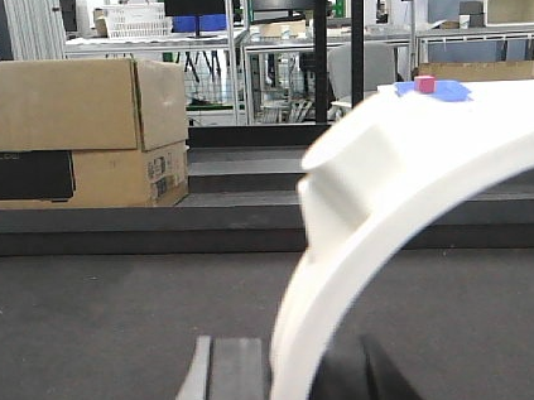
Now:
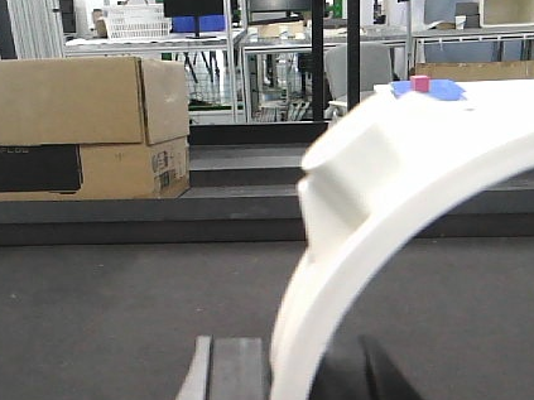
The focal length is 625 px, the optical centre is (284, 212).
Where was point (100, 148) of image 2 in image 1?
[93, 154]
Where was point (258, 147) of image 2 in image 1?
[259, 149]
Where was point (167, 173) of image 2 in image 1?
[164, 180]
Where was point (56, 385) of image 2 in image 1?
out of view
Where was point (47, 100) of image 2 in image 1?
[38, 104]
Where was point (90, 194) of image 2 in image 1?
[83, 203]
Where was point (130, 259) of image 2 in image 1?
[125, 270]
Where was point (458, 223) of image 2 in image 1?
[469, 234]
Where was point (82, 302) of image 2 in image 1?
[73, 318]
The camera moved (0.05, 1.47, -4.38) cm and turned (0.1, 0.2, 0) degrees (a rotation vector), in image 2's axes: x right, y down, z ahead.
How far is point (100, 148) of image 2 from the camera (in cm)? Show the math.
Match in image 1: (93, 154)
Lens distortion: small
With the camera's turn undone = (93, 154) rotated by (-0.1, -0.2, 0) degrees = (91, 155)
Shift in x = 91 - 100 = -9 px, too small to triangulate
Estimated depth ~ 96.4 cm
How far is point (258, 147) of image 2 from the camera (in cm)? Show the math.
Match in image 1: (259, 149)
Lens distortion: small
With the camera's turn undone = (259, 149) rotated by (-0.1, -0.2, 0) degrees = (257, 150)
Shift in y = 150 - 147 = 3 px, too small to triangulate
Estimated depth ~ 171.8 cm
